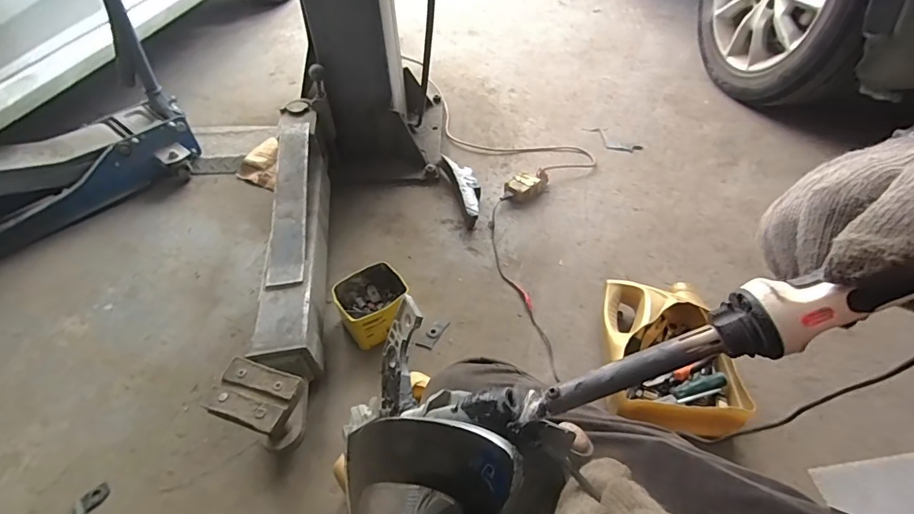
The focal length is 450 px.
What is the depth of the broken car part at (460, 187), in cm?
122.7
